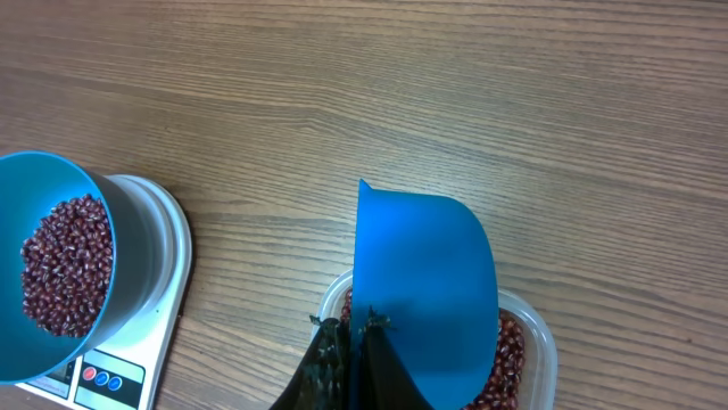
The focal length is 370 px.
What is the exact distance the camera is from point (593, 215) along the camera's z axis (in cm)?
30.6

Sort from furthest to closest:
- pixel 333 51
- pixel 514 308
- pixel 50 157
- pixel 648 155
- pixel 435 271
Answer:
pixel 333 51 → pixel 648 155 → pixel 50 157 → pixel 514 308 → pixel 435 271

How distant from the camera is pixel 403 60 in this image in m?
0.35

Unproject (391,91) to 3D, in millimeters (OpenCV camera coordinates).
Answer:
(29, -105, 349)

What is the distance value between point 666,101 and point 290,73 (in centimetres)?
33.7

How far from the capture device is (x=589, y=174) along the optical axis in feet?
1.02

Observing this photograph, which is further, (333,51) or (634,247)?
(333,51)

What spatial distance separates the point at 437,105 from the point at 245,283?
0.800 ft

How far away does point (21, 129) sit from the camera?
0.41 m

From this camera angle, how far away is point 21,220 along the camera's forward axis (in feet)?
1.07

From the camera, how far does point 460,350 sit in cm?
10.3

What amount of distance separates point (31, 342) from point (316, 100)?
0.32 metres

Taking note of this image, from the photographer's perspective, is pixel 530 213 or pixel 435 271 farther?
pixel 530 213

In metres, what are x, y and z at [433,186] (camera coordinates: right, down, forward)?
(0.065, -0.015, 0.330)

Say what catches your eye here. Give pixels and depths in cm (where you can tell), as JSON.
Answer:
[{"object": "bowl", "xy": [46, 187], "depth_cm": 31.9}, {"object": "scoop", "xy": [427, 297], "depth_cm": 10.1}, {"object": "clear tub", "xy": [544, 341]}]

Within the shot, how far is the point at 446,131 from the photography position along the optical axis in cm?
33.6

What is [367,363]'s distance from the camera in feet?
0.23

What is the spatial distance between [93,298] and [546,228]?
388mm
